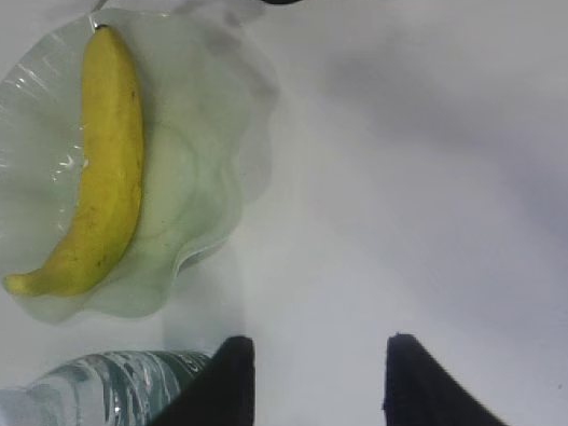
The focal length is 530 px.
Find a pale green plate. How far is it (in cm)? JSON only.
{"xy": [24, 162], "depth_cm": 39.5}
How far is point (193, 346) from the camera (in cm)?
36.3
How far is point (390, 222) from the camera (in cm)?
34.0
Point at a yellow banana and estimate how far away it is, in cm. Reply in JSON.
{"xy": [96, 241], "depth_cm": 34.8}
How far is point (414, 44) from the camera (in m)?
0.36
